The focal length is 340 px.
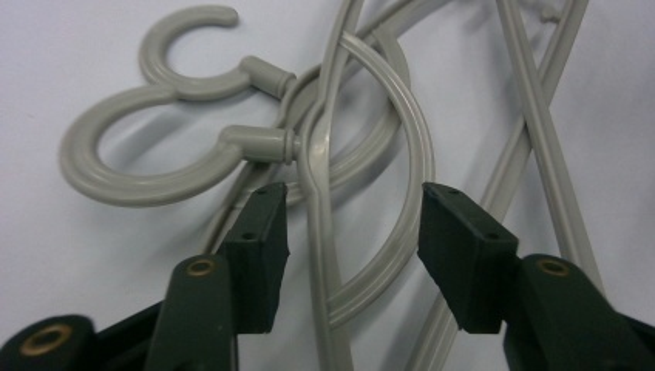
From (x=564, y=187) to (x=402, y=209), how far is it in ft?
0.25

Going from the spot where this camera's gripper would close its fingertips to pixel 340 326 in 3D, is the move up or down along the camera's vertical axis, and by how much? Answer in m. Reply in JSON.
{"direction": "down", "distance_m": 0.042}

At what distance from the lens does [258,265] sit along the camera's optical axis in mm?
69

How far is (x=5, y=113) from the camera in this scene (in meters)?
0.15

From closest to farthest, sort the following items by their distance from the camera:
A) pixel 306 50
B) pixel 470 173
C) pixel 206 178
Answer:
pixel 206 178, pixel 470 173, pixel 306 50

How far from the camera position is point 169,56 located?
6.66 inches

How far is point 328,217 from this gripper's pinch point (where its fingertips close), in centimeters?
1.7

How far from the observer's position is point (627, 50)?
19.7 centimetres

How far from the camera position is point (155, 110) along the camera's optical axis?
6.10 inches

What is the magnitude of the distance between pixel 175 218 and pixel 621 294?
0.18 m

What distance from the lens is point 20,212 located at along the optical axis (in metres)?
0.13

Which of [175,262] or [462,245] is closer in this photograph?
[462,245]

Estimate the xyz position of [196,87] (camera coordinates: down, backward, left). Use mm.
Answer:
(-46, -156, 61)

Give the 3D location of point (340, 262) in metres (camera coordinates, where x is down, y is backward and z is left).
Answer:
(0.030, -0.132, -0.005)

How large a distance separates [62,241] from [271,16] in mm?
148

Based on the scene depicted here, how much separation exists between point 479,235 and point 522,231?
91mm

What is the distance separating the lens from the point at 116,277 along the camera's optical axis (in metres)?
0.12

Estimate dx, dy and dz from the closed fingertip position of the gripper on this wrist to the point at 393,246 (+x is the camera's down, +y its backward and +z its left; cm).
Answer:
(1.6, -1.8, -1.6)

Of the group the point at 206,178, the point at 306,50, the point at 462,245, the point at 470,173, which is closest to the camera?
the point at 462,245

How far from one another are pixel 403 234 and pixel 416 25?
128 mm

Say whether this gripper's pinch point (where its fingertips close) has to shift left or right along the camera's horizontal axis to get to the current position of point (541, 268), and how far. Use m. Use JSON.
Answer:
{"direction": "right", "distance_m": 0.033}

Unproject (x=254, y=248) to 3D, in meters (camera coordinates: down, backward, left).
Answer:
(0.013, -0.068, 0.015)

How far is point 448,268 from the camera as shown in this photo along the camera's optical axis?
8.0cm

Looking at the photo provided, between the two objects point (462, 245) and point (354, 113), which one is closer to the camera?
point (462, 245)

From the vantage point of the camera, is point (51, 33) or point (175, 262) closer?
point (175, 262)

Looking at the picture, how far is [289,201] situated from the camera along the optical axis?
0.14 m
